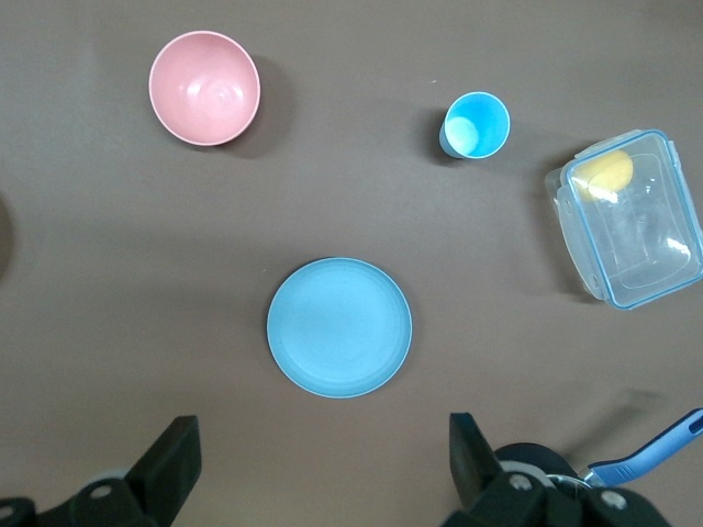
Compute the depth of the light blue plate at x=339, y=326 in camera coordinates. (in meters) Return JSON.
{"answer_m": 0.607}
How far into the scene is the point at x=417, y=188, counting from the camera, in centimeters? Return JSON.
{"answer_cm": 58.9}
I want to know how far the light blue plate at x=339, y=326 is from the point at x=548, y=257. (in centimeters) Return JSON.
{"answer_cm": 31.2}
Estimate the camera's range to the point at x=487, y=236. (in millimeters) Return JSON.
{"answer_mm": 597}
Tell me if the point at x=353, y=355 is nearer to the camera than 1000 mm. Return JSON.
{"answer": true}
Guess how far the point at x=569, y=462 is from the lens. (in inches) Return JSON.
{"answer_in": 25.1}
